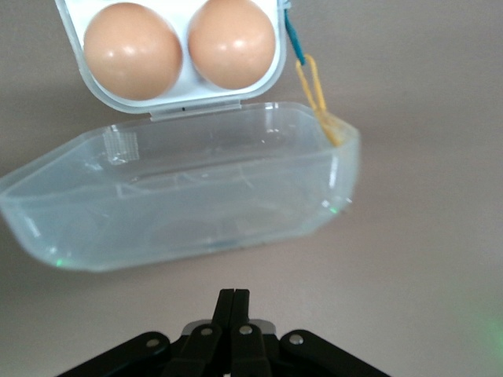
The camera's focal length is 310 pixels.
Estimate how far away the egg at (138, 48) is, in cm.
13.7
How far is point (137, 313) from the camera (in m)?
0.270
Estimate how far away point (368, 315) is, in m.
0.321
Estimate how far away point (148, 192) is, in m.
0.163
